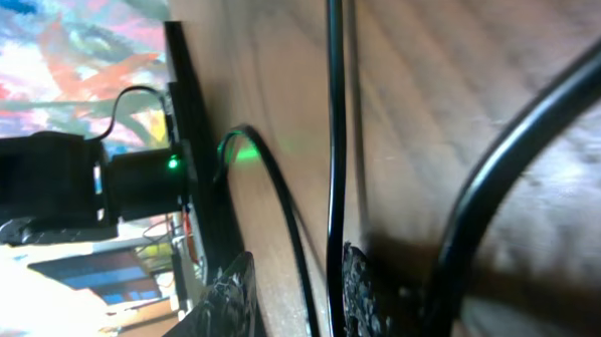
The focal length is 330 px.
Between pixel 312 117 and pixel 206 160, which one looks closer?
pixel 312 117

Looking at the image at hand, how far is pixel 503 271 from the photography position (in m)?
0.054

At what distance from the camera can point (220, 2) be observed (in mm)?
195

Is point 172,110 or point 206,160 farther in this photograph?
point 172,110

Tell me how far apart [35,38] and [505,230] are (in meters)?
0.949

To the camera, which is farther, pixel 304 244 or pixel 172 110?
pixel 172 110

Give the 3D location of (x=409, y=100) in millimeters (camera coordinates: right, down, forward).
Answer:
(22, -14, 67)

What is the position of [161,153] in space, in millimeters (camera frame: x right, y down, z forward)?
(-128, -13, 295)

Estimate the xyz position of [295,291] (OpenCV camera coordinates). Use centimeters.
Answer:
(-0.2, 5.8, 15.4)

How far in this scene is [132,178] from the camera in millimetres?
280

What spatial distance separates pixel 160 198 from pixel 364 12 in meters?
0.262

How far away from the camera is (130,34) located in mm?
763

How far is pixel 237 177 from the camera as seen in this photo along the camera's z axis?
9.07 inches

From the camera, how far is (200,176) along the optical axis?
10.97 inches

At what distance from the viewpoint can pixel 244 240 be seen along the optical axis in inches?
9.53

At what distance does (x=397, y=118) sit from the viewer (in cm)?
7.1

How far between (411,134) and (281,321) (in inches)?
6.06

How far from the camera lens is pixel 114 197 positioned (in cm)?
27.5

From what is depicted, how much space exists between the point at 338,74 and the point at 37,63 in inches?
37.20

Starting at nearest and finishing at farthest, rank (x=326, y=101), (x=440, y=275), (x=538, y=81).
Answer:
(x=538, y=81), (x=440, y=275), (x=326, y=101)

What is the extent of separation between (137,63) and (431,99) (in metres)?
0.928

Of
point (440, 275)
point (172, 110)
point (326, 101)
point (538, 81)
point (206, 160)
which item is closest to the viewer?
point (538, 81)
